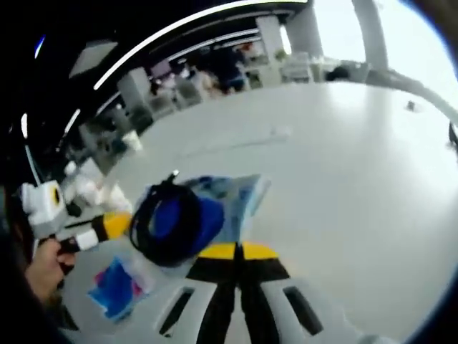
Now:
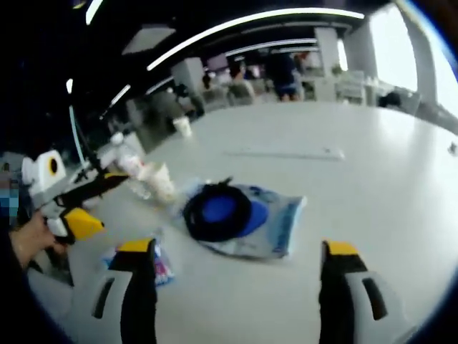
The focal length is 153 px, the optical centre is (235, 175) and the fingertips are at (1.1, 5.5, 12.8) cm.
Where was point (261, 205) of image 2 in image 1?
[213, 202]
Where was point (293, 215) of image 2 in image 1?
[246, 205]
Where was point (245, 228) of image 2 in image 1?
[199, 236]
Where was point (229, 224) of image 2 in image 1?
[179, 235]
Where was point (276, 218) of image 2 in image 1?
[231, 213]
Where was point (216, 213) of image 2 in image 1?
[163, 225]
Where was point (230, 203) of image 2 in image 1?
[174, 208]
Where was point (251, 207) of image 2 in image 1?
[201, 208]
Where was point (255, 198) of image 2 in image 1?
[206, 193]
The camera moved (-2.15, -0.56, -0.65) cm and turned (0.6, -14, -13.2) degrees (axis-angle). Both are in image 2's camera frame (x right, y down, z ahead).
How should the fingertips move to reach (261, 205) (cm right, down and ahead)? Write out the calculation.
Match in image 1: (213, 202)
Lens distortion: too large to triangulate
Estimated depth ≈ 23.2 cm
Right of the camera ≈ 4.1 cm
Down from the camera ≈ 4.7 cm
Offset = (right, down, depth) − fingertips = (4.1, 4.7, 23.2) − (1.1, 5.5, 12.8) = (3.0, -0.8, 10.4) cm
Between the fingers? no
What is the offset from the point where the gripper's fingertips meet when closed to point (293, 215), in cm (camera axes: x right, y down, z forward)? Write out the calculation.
Match in image 1: (246, 205)
Lens distortion: too large to triangulate
Estimated depth ≈ 18.3 cm
Right of the camera ≈ 7.6 cm
Down from the camera ≈ 5.2 cm
Offset = (right, down, depth) − fingertips = (7.6, 5.2, 18.3) − (1.1, 5.5, 12.8) = (6.5, -0.3, 5.5) cm
Between the fingers? no
